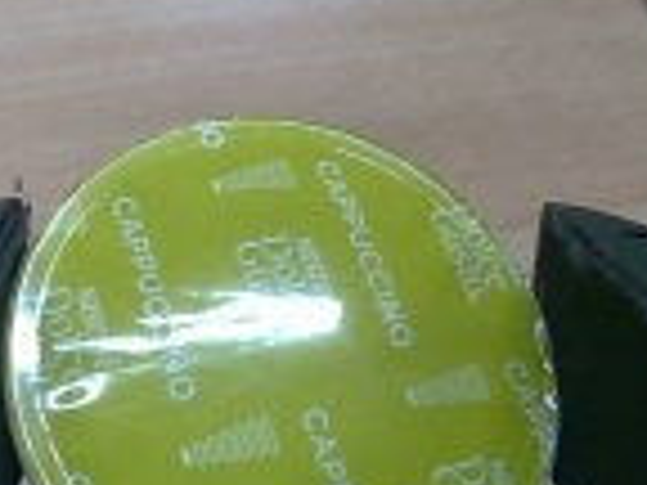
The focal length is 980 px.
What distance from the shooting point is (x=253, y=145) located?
9.1 cm

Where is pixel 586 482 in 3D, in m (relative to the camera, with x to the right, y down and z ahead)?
(0.025, 0.023, 0.095)

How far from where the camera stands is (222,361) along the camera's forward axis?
81mm

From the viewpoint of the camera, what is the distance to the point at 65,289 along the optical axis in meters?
0.08

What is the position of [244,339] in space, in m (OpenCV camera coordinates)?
(-0.007, 0.008, 0.082)

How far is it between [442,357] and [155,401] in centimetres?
2.5

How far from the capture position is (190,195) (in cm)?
8.7

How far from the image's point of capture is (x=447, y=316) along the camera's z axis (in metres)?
0.09

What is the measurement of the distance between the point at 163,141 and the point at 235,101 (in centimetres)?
8.3

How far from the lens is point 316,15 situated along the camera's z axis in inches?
7.27

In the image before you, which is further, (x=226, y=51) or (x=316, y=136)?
(x=226, y=51)

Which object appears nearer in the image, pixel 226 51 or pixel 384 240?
pixel 384 240

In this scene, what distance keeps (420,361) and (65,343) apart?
3.0cm

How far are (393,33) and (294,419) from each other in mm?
118

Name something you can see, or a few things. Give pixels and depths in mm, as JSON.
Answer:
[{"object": "round green foil-topped coffee capsule", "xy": [280, 379], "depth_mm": 81}]

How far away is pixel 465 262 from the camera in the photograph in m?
0.09

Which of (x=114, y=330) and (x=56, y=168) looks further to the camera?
(x=56, y=168)

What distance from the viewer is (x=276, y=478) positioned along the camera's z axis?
77 millimetres
